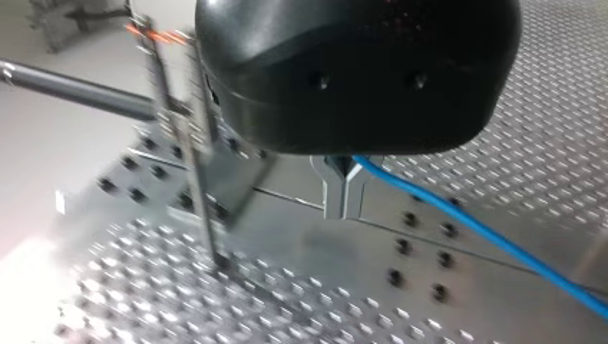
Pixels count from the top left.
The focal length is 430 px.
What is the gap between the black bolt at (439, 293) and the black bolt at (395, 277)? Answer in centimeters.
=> 1.9
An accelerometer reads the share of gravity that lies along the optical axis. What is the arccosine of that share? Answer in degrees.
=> 49
